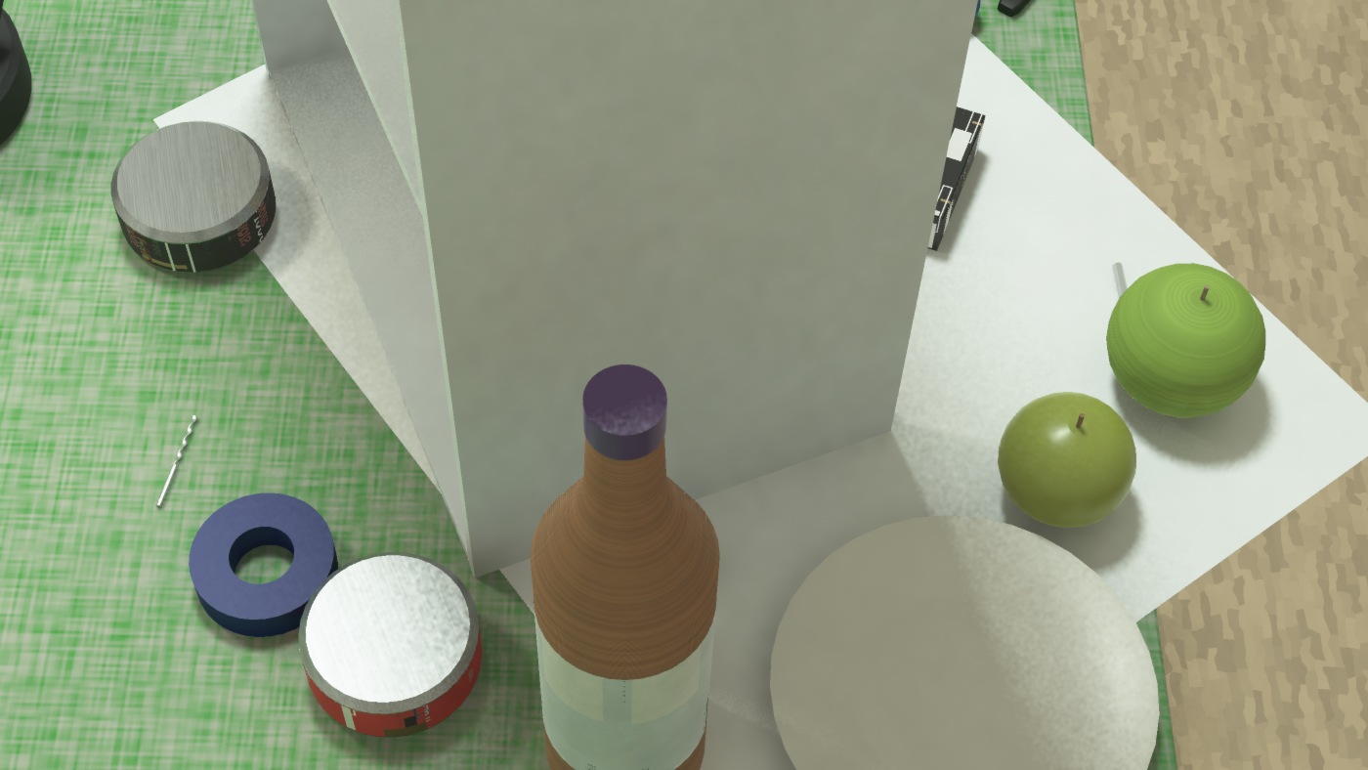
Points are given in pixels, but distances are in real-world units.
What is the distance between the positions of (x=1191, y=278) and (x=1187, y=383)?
5.5 centimetres

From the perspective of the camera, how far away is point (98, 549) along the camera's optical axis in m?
1.035

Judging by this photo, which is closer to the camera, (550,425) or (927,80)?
(927,80)

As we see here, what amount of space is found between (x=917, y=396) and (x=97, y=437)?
0.428 metres

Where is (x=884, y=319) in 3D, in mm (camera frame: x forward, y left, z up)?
(988, -96, 31)

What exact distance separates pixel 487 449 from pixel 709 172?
18.3 cm

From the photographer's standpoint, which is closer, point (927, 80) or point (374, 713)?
point (927, 80)

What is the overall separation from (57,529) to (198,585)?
0.091 m

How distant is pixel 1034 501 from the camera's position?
102.0 cm

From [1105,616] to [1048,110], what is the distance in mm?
336

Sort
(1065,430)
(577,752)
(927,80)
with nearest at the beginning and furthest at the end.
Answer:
1. (927,80)
2. (577,752)
3. (1065,430)

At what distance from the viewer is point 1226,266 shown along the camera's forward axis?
227.2 cm

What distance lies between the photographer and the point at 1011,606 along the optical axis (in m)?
1.023

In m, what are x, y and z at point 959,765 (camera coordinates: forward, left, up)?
(0.978, -0.130, -0.180)

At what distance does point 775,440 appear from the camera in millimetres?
1041

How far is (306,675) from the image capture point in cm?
100.0

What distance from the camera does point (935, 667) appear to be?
3.299 feet

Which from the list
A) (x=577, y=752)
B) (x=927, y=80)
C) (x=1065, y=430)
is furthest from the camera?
(x=1065, y=430)

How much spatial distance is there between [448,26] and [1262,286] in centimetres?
170.7

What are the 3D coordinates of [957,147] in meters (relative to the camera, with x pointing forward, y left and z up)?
(1.151, -0.152, 0.132)

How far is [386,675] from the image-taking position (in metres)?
0.963

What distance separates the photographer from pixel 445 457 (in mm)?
1059
